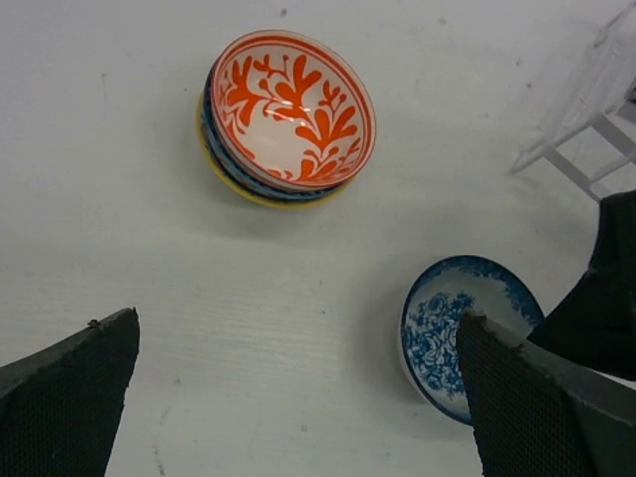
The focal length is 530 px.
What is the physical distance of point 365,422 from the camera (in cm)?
37.2

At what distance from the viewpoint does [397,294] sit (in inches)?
16.21

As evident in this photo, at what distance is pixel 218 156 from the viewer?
1.127ft

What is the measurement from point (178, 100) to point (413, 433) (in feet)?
1.014

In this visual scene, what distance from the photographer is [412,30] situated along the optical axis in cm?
50.6

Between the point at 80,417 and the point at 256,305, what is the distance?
261 millimetres

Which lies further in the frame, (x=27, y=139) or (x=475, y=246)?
(x=475, y=246)

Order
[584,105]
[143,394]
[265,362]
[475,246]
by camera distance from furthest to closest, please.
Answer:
[584,105] → [475,246] → [265,362] → [143,394]

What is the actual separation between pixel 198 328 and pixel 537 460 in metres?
0.293

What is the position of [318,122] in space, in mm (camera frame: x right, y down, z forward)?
(0, -85, 392)

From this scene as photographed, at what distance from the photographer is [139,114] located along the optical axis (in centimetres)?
39.6

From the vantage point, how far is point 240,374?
0.357m

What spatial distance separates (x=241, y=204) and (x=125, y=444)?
183 mm

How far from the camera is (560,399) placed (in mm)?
84

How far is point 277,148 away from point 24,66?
0.193 m

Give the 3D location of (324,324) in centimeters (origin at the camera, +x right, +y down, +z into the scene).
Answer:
(0.5, 6.4, 38.6)

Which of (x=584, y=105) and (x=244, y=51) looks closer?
(x=244, y=51)

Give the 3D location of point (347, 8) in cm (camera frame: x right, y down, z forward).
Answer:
(2.7, -21.2, 49.1)

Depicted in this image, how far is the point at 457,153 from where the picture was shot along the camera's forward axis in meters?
0.475

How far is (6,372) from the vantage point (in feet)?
0.328

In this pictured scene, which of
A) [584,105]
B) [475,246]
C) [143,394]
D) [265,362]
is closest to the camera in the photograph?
[143,394]

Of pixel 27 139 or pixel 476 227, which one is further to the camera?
pixel 476 227

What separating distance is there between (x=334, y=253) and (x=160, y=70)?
196 mm
